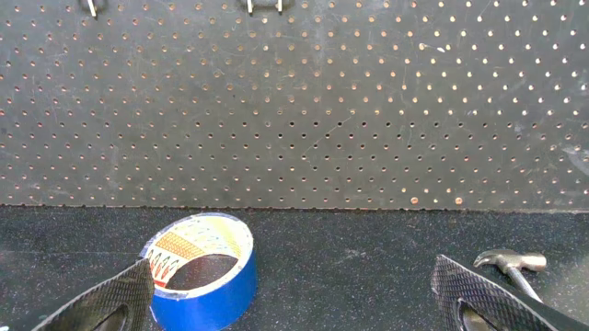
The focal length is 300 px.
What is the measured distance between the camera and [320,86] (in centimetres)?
30.9

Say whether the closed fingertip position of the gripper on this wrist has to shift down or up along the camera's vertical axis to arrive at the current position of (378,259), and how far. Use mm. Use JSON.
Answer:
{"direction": "down", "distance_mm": 58}

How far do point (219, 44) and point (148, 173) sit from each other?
17.0 centimetres

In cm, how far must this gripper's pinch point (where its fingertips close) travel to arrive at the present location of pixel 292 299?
17.8

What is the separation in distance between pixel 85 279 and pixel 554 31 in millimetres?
496

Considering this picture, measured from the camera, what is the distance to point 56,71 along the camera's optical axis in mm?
315

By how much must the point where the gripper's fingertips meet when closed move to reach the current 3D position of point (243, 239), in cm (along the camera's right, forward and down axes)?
(-4.3, 16.1, 3.1)

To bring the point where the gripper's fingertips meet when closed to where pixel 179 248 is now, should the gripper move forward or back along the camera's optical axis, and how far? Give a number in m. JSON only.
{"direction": "forward", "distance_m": 0.176}

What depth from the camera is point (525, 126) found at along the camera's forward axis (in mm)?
315

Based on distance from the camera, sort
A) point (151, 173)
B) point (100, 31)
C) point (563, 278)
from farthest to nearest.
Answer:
point (151, 173) → point (100, 31) → point (563, 278)

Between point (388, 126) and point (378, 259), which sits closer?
point (378, 259)

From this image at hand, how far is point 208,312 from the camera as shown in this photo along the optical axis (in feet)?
0.719

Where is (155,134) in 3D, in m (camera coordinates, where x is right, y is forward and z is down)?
(-0.154, 0.336, -0.038)

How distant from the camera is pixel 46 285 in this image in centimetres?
27.3

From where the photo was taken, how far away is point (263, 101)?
31.7 centimetres

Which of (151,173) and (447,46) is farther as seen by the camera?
(151,173)

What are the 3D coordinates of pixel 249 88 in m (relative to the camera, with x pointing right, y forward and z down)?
(-0.045, 0.313, -0.083)

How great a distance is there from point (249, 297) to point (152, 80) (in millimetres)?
238

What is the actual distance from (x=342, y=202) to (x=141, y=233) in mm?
229

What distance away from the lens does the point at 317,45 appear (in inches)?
11.60

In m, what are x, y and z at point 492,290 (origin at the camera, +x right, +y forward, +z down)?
(0.048, 0.072, 0.030)

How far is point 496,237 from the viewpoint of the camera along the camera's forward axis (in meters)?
0.316

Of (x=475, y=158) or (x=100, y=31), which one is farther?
(x=475, y=158)

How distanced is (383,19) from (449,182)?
0.191m

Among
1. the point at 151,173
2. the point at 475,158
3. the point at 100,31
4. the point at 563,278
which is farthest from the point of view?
the point at 151,173

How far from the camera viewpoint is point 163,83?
0.315 metres

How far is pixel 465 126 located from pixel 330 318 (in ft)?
0.778
